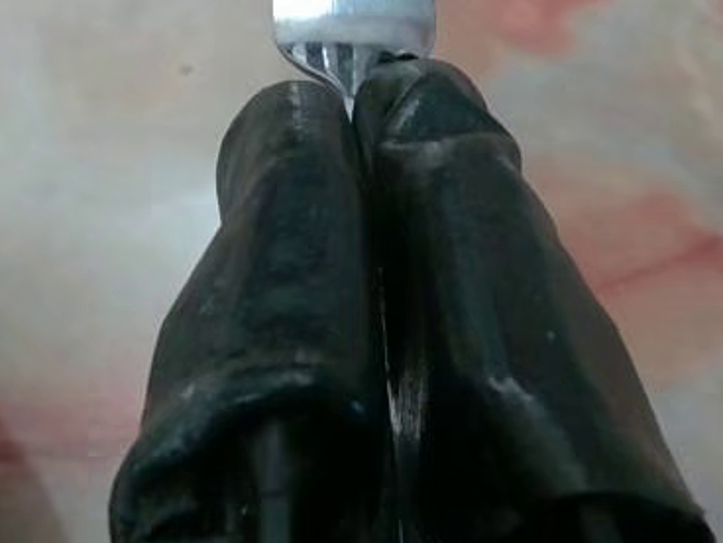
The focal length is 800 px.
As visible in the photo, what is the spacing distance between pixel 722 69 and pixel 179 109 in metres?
0.115

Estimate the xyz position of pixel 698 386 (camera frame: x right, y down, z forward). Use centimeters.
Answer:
(5.4, 1.8, 12.8)

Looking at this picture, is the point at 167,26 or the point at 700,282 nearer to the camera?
the point at 700,282

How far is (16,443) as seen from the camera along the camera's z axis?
11.4 cm

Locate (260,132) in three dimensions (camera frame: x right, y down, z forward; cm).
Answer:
(-1.2, -1.7, 9.2)

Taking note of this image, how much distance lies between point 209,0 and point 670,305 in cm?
11.1

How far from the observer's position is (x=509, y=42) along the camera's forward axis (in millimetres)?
167

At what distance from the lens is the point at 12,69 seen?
0.501ft

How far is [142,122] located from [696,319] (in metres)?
0.105

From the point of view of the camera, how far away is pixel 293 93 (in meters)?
0.098

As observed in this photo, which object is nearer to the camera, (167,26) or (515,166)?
(515,166)

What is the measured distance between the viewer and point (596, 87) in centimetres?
16.2

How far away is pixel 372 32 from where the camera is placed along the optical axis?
121mm

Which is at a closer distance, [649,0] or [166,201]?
[166,201]

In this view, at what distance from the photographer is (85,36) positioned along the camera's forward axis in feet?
0.521

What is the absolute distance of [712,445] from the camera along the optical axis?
0.123m

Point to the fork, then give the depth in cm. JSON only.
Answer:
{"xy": [372, 12], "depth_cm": 12.2}

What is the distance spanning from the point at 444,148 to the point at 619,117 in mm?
93
